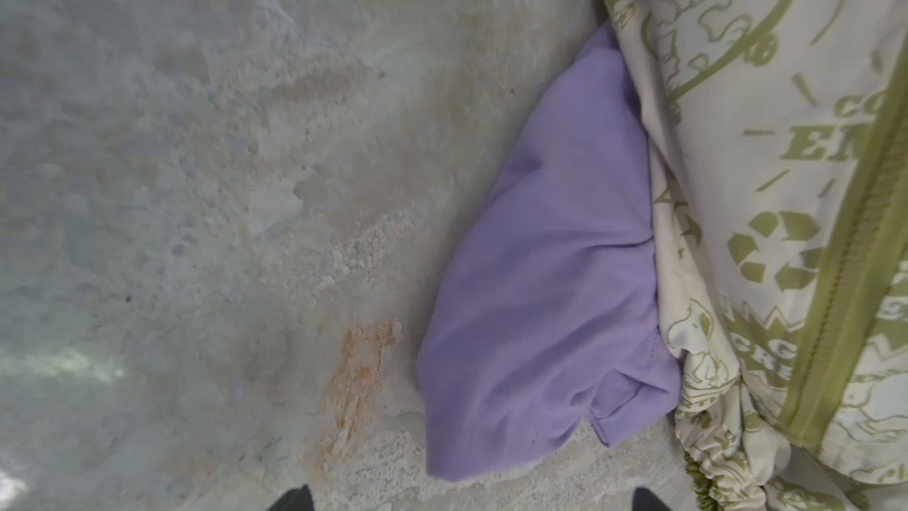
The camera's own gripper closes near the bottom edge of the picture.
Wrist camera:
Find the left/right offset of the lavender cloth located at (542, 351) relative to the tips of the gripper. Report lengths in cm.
3.0 to the right

